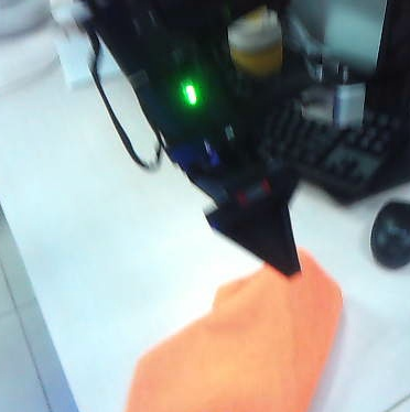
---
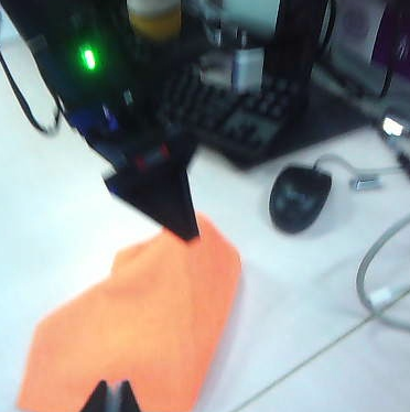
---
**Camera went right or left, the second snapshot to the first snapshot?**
left

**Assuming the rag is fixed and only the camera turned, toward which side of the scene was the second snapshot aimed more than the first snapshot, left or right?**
right

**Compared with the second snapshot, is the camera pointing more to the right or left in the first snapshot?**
left

